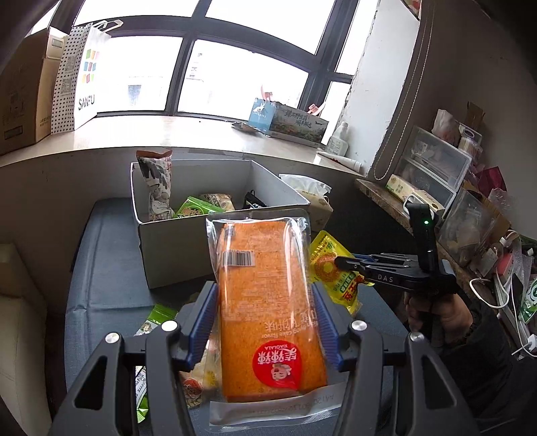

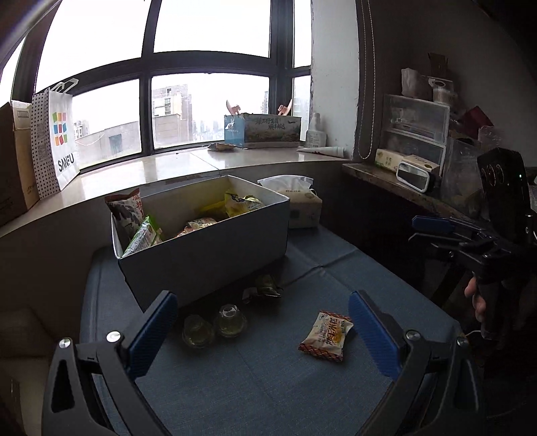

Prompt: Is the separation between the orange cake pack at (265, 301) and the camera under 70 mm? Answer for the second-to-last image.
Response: No.

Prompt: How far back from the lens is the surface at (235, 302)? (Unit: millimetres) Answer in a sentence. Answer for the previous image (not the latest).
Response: The picture puts the surface at (235, 302) at a depth of 110 mm.

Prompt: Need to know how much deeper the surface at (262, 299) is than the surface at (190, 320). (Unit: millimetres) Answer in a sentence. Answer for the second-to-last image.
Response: Taking the surface at (190, 320) as the reference, the surface at (262, 299) is farther away by 32 mm.

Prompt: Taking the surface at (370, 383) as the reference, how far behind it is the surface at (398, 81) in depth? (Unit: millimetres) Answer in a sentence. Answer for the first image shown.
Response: The surface at (398, 81) is more remote from the camera than the surface at (370, 383) by 491 mm.

